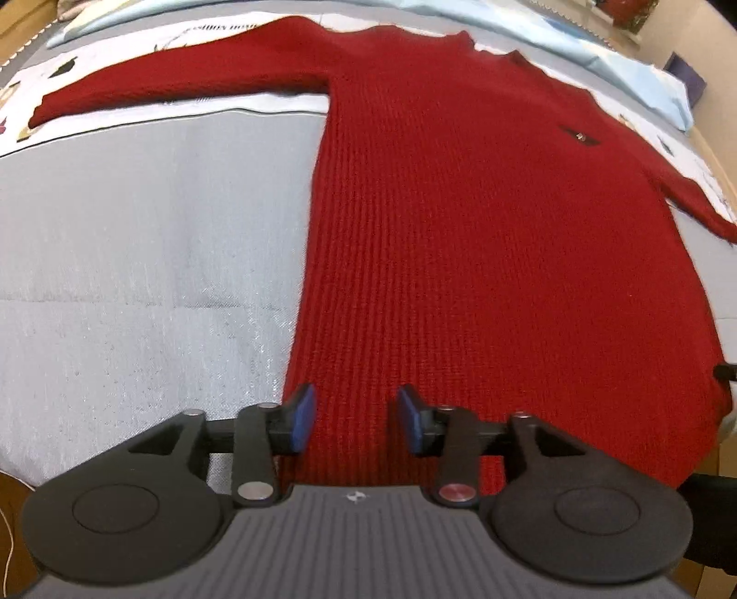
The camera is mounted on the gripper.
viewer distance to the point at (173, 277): 18.9 centimeters.
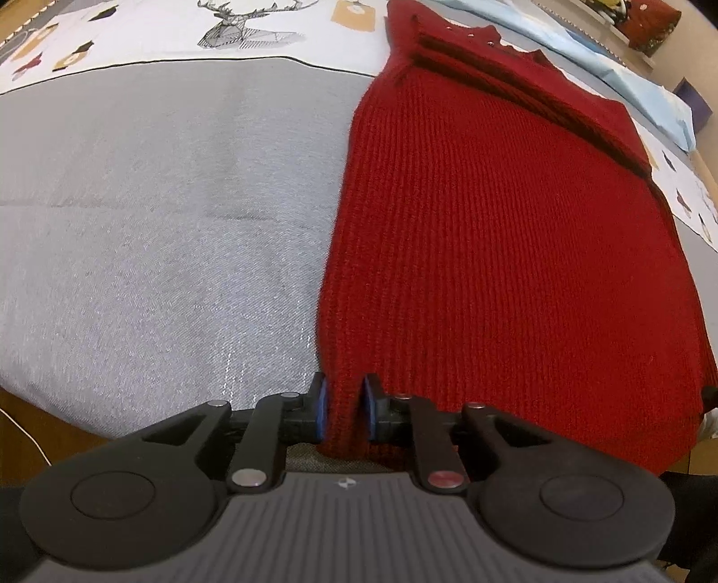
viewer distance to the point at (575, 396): 17.1 centimeters.
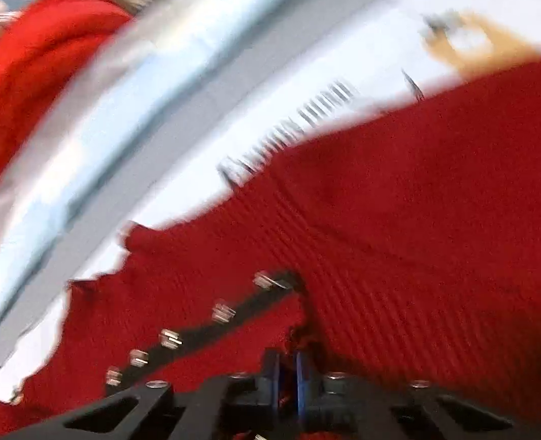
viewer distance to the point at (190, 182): 33.0 centimeters.
